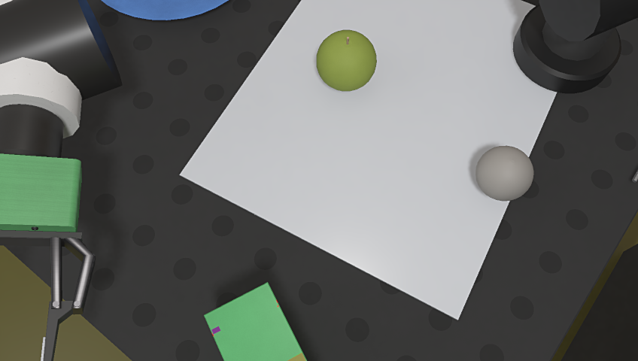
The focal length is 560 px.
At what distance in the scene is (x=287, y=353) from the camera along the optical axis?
17.88 inches

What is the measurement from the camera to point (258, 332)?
46.1cm

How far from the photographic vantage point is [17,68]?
1.528 ft

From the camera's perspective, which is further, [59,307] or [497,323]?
[497,323]

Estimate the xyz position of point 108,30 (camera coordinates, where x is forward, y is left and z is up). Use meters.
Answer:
(0.697, 0.262, 0.187)

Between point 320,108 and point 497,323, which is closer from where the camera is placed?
point 497,323

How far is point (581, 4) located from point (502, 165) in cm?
17.3

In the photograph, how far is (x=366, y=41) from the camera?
0.616 m

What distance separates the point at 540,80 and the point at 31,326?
1258mm

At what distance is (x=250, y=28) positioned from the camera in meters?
0.697

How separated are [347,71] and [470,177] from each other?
0.178m

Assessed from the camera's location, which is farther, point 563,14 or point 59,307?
point 563,14

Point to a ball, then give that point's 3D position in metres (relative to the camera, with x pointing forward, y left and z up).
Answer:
(504,173), at (0.557, -0.185, 0.007)

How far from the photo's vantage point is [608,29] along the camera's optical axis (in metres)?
0.567

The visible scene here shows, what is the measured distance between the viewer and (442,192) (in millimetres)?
607

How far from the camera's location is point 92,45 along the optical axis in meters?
0.484

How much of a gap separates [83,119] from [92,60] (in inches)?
7.00

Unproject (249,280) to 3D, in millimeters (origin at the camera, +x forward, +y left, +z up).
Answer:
(572, 71, -102)
